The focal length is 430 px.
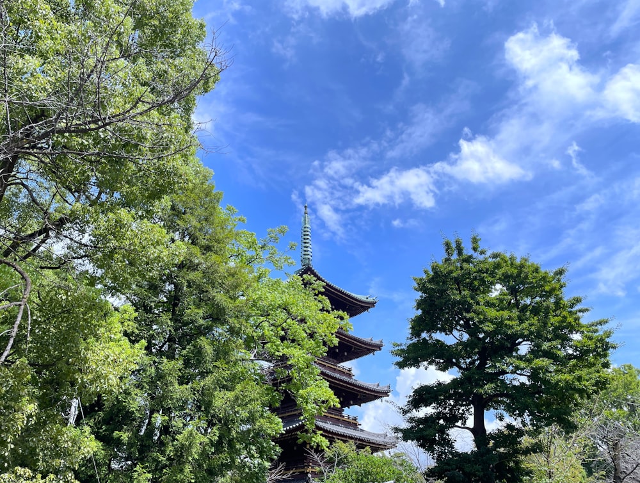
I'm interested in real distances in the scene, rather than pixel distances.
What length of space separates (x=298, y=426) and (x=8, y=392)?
1309 centimetres

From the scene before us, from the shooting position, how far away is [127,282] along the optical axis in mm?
6883

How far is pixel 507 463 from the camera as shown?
14.8 m

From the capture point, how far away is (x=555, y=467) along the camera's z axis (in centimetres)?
1476

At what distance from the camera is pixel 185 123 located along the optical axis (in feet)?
23.6

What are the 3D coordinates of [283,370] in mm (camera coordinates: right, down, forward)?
(-1008, 3534, 11836)

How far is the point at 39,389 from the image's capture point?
680cm

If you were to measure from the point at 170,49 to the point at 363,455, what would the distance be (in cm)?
1092

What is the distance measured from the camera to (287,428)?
683 inches

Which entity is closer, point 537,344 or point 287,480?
point 537,344

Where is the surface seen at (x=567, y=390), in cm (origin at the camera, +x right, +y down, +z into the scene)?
(791, 476, 1380)

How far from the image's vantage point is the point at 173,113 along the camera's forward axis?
711 centimetres

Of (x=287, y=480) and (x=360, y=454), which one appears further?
(x=287, y=480)

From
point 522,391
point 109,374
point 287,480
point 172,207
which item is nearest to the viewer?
point 109,374

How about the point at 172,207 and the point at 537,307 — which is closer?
the point at 172,207

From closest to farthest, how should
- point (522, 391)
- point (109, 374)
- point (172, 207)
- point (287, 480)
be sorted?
point (109, 374) < point (172, 207) < point (522, 391) < point (287, 480)

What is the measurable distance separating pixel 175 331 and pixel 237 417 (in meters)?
2.37

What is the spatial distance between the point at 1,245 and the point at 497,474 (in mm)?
15793

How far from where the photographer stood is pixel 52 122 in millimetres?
4309

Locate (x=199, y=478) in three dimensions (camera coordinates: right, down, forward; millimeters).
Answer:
(-2374, 4666, 8500)

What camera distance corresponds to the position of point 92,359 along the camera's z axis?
620 centimetres

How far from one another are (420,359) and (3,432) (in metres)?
13.9

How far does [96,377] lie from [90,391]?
364 mm
